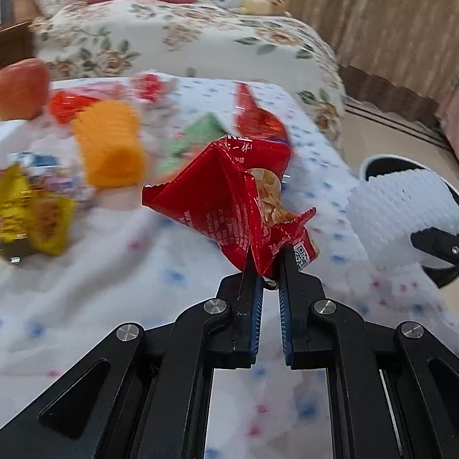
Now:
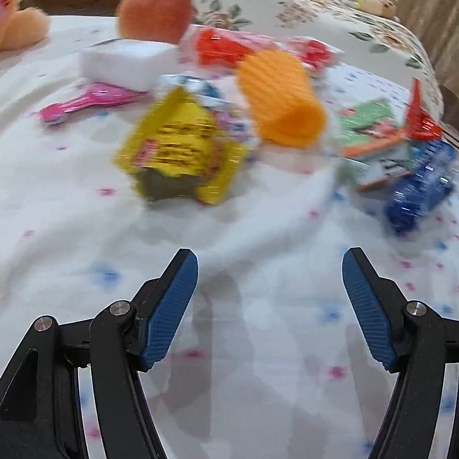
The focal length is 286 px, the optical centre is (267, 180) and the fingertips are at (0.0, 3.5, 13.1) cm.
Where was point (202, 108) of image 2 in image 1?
[32, 179]
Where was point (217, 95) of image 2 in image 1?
[44, 163]
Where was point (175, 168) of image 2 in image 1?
[10, 235]
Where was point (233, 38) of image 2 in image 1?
[83, 92]
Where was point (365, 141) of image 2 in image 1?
[180, 166]
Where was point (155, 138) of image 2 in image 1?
[0, 213]
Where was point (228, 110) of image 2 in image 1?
[56, 172]
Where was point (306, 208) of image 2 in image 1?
[126, 242]
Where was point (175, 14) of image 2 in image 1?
[30, 86]
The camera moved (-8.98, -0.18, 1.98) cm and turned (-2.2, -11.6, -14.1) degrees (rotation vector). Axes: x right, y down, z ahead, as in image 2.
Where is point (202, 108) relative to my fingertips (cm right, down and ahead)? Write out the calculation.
In image 1: (32, 179)
Lens distortion: too large to triangulate
Estimated depth ≈ 14.7 cm
Right of the camera ≈ -3.5 cm
Down from the camera ≈ -3.8 cm
Offset = (right, down, depth) - fingertips = (-3.5, -3.8, 14.7) - (0.0, 3.5, 13.1) = (-3.5, -7.3, 1.6) cm
Between the fingers? no
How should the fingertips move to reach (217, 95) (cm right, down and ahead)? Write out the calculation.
In image 1: (44, 163)
Lens distortion: too large to triangulate
Estimated depth ≈ 17.1 cm
Right of the camera ≈ -3.1 cm
Down from the camera ≈ -5.3 cm
Offset = (right, down, depth) - fingertips = (-3.1, -5.3, 17.1) - (0.0, 3.5, 13.1) = (-3.1, -8.8, 4.0) cm
Between the fingers? no
